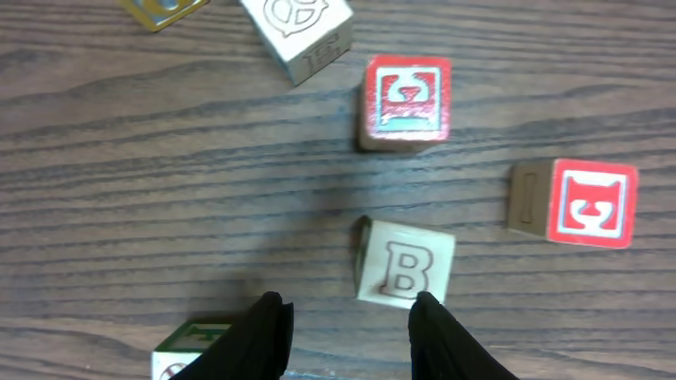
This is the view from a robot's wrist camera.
Along the gripper's axis, how far is the red-faced cube seen at (407, 82) ahead of the jaws? I need it in mm.
=> 54 mm
Q: lateral offset of the red-faced cube seen at (407, 82) from the end effector's fingertips. I need it in mm.
=> right by 25 mm
